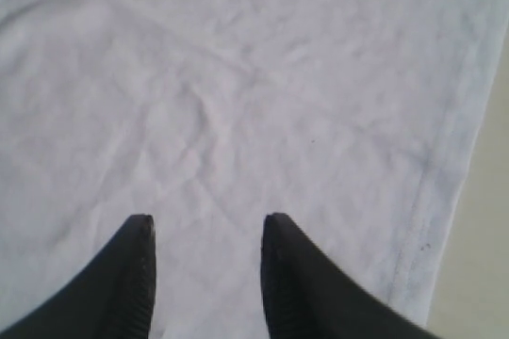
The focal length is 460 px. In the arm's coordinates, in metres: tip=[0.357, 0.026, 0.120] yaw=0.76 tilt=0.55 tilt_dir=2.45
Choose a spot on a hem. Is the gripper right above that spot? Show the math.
Hem: at (447, 153)
Spot straight below the gripper: (218, 225)
Error right in the picture ~ 0.129 m
Error up in the picture ~ 0.041 m
Picture right, in the arm's axes = (cos(yaw), sin(yaw)) = (cos(0.76), sin(0.76)) = (0.725, 0.689)
Picture up, in the arm's axes = (-sin(yaw), cos(yaw)) = (-0.689, 0.725)
Move = error right * picture right + error up * picture up = 0.129 * (0.725, 0.689) + 0.041 * (-0.689, 0.725) = (0.065, 0.119) m
Target = tip + move = (0.357, 0.026) + (0.065, 0.119) = (0.422, 0.145) m
Distance to move = sqrt(0.065**2 + 0.119**2) = 0.136 m
Lined up (within 0.02 m)? 0.136 >= 0.02, so no
